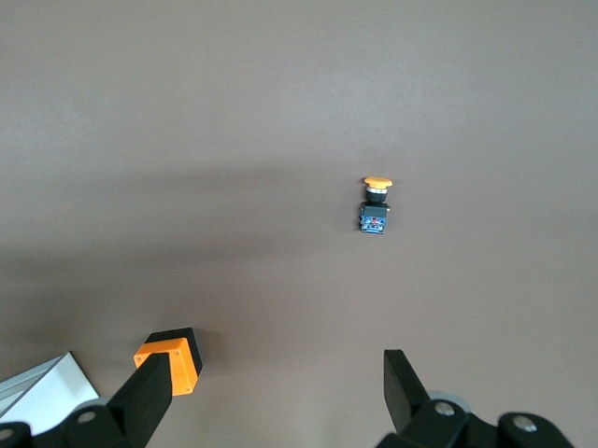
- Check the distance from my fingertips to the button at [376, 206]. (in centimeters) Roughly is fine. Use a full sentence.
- The button at [376, 206] sits 38cm from the gripper's fingertips.
